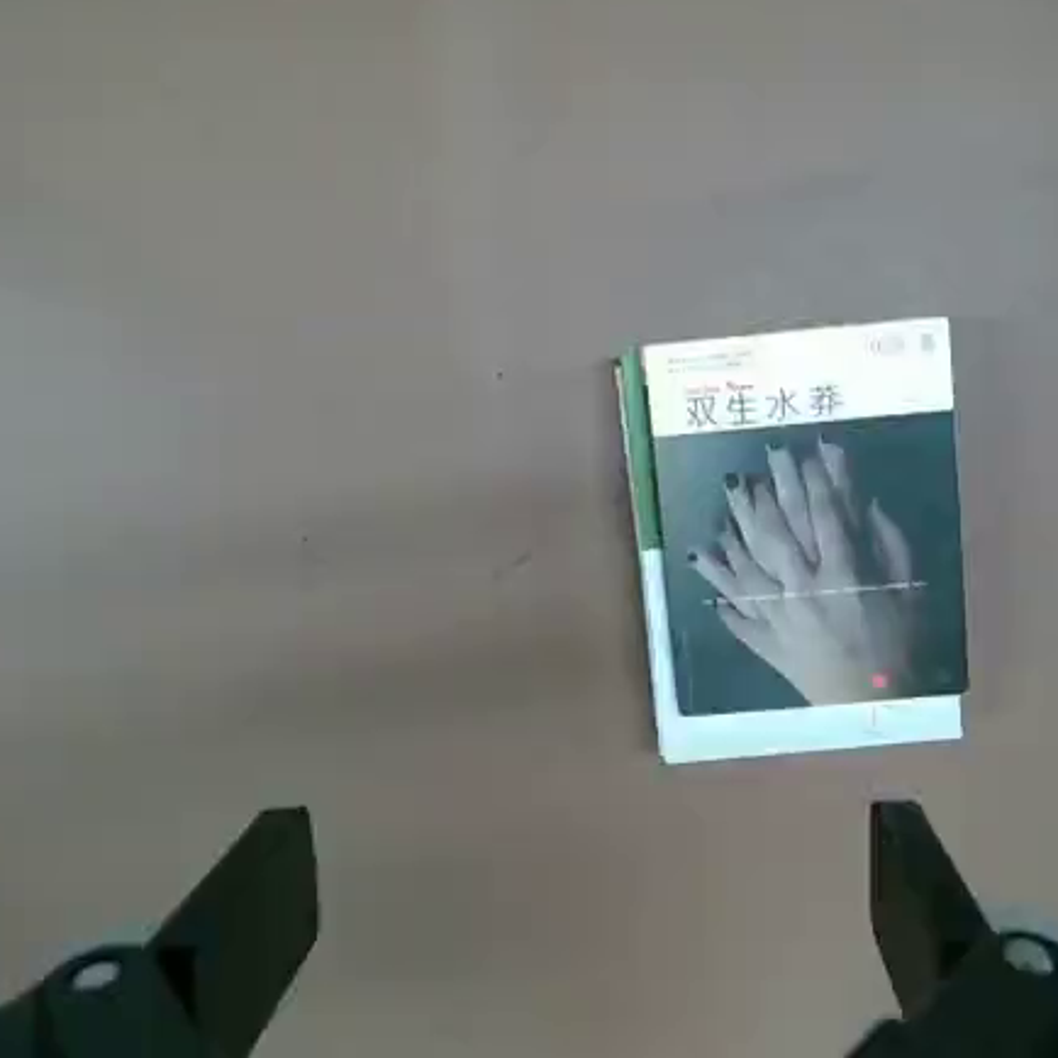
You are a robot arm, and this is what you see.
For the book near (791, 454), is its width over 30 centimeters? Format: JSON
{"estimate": false}
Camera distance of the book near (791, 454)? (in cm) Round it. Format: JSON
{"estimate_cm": 52}
